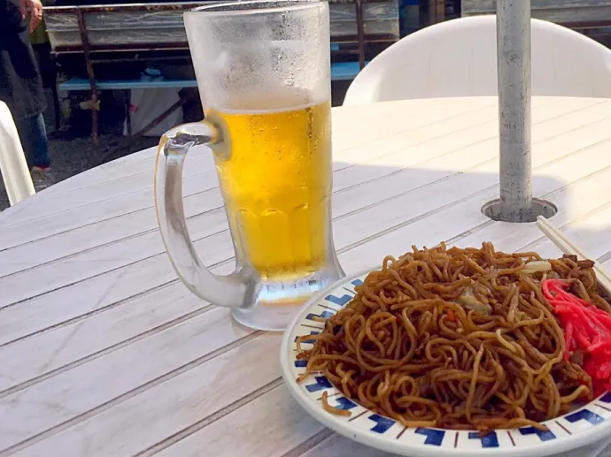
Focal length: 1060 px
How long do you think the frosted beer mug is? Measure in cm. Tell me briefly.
That's around 18.7 cm.
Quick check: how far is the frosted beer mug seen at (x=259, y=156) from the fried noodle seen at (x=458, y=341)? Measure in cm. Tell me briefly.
That's roughly 15.3 cm.
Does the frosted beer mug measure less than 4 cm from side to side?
no
